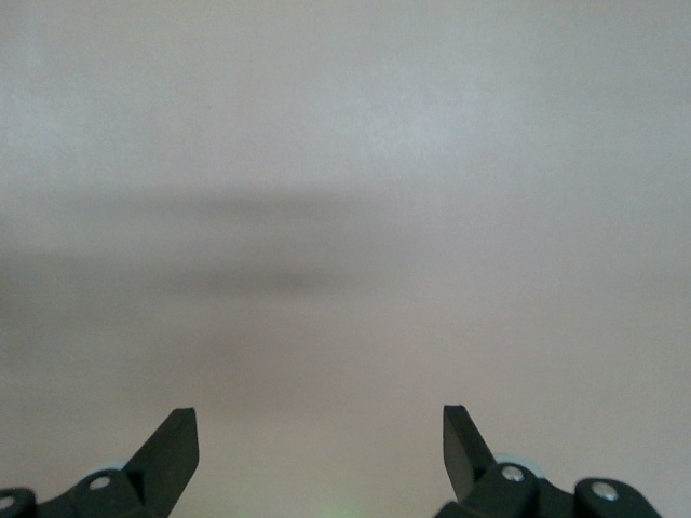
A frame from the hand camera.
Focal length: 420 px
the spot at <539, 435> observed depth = 64.3 cm
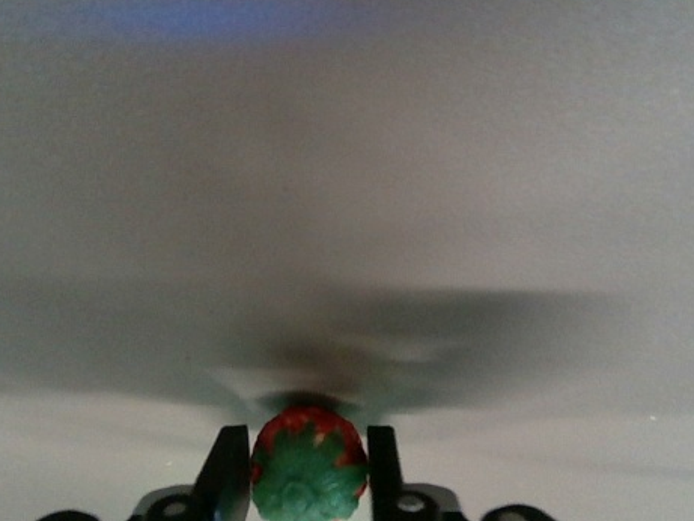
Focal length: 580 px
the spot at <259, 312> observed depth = 13.0 cm
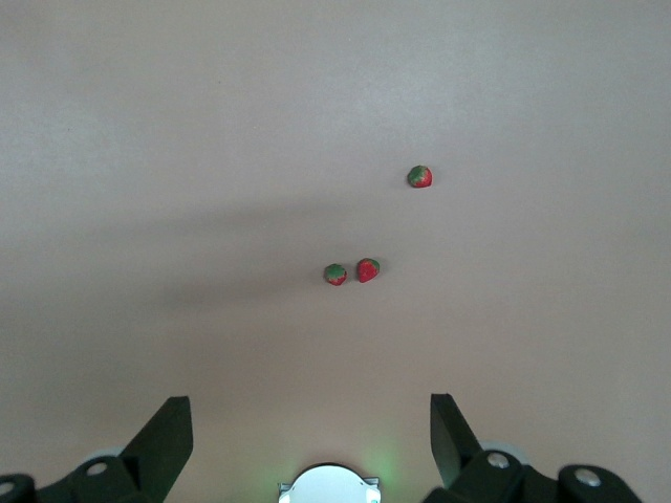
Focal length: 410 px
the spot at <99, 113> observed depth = 59.1 cm
